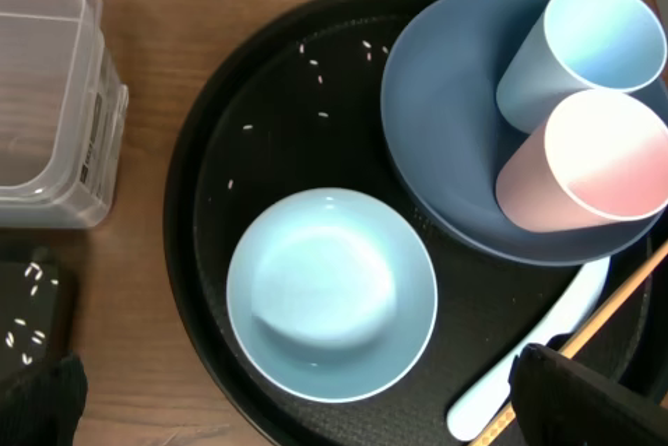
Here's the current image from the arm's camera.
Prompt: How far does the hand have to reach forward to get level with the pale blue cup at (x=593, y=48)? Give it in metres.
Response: 0.249 metres in the pointing direction.

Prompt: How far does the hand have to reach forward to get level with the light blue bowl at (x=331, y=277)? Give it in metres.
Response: 0.180 metres in the pointing direction.

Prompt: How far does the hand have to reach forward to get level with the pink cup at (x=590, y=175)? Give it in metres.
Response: 0.184 metres in the pointing direction.

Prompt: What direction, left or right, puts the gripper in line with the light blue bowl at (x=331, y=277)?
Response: The answer is right.

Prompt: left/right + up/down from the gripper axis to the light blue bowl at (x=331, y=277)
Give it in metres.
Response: It's 0.022 metres right and 0.100 metres down.

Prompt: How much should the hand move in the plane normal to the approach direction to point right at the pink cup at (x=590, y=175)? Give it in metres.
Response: You'd move 0.177 metres right and 0.029 metres down.

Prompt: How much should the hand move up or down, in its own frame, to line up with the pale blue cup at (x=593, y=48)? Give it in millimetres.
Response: Shift 37 millimetres up.

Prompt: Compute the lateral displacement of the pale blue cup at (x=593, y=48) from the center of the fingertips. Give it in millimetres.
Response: Roughly 197 millimetres right.

